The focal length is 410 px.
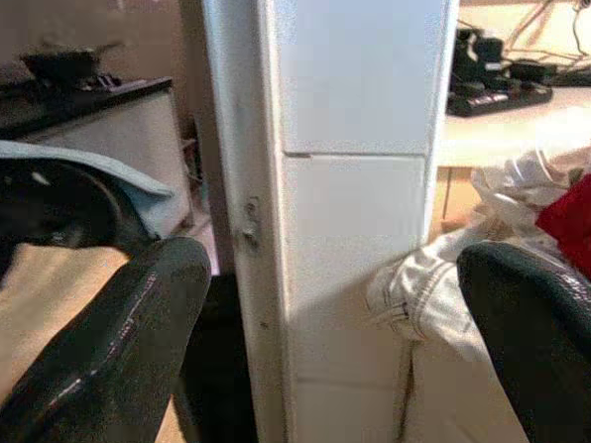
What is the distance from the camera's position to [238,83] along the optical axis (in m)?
0.285

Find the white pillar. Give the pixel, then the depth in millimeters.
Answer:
(347, 179), 323 millimeters

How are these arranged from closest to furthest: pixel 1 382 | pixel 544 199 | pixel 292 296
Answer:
pixel 1 382 → pixel 544 199 → pixel 292 296

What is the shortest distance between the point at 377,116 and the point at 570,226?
0.145 m

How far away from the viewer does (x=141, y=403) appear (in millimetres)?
68

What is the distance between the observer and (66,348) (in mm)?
61

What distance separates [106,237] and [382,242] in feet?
0.705

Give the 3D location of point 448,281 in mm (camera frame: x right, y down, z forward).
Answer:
(104, 41, 273)

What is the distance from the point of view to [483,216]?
34.5 cm

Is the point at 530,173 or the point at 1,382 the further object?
the point at 530,173

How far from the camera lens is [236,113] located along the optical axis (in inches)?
11.60

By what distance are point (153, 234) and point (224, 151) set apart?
0.275 feet

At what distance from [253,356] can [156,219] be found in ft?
0.670

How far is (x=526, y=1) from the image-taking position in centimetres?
94.1

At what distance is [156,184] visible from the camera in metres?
0.262

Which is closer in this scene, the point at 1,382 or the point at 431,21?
the point at 1,382

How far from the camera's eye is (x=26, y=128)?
0.886 meters

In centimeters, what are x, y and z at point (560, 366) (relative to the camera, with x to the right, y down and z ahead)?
(4.4, 2.4, 6.6)
